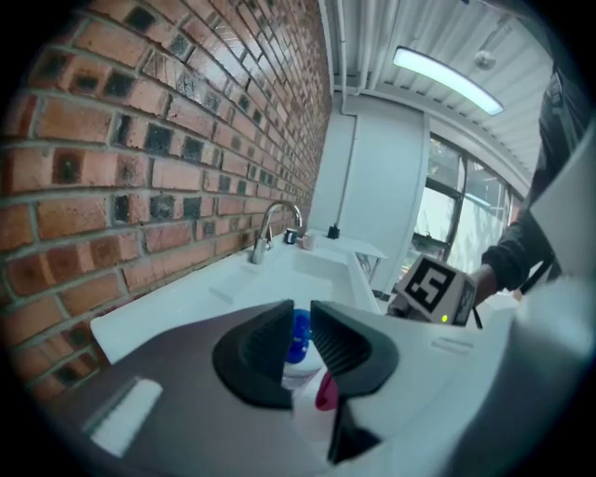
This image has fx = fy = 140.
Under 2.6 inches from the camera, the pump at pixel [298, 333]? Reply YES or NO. NO.
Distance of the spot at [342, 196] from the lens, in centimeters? 169.8 centimeters or so.
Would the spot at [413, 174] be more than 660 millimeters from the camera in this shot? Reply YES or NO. YES.
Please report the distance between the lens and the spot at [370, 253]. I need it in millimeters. Its depth is about 1210 millimeters.
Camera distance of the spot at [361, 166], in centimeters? I'd say 156.7 centimeters.
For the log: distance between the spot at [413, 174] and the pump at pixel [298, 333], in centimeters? About 215.2 centimeters, straight-line.
